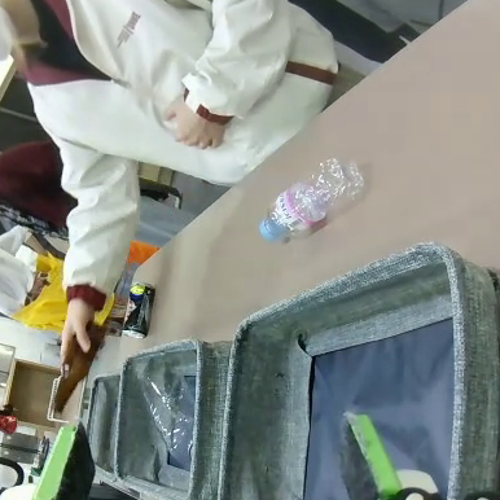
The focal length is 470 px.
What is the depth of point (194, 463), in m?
0.550
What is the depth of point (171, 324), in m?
0.970
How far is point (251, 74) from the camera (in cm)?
66.6
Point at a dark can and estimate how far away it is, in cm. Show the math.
Location: (143, 293)
Endpoints: (134, 337), (144, 283)
Apparent span = sqrt((144 - 134)^2 + (337 - 283)^2) = 55 px
Real span ≈ 13.3 cm
Depth = focal length * real span / apparent span = 470 * 13.3 / 55 = 113.7 cm
